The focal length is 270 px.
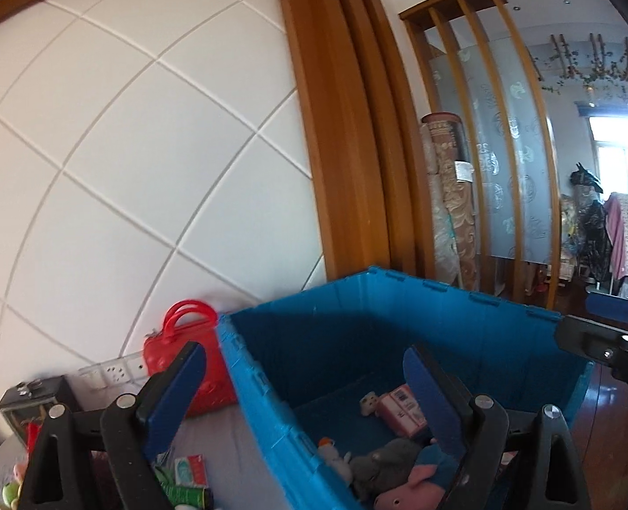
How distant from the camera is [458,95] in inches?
44.70

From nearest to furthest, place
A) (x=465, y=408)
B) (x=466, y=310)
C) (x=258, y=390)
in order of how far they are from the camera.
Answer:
(x=465, y=408), (x=258, y=390), (x=466, y=310)

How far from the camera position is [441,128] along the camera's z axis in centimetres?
104.1

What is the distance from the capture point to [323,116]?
75.9cm

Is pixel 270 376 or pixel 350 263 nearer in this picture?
pixel 270 376

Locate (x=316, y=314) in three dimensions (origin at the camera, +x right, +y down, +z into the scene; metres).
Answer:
(0.007, 0.140, 0.631)

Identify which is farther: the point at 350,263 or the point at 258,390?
the point at 350,263

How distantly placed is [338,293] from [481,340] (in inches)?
13.98

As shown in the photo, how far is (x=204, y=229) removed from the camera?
71.9 centimetres

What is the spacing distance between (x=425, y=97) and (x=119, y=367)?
180.7 cm

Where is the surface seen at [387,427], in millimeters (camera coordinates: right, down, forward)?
(167, 377, 499)

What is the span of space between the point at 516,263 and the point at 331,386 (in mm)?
1122

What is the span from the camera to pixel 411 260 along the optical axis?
96.9 cm

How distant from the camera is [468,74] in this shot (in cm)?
105.9

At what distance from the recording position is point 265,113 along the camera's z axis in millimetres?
776

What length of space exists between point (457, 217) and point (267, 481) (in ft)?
3.918

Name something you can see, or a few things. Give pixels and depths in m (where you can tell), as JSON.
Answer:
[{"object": "green tube", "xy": [184, 495]}, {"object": "dark tin", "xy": [33, 395]}, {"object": "blue plastic bin", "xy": [392, 307], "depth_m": 0.622}, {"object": "grey plush", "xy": [387, 458], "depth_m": 0.355}, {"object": "small packet", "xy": [191, 469], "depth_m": 0.396}, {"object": "pink-and-white box", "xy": [400, 409], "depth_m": 0.481}]

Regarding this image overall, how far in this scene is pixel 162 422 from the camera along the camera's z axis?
0.064 meters
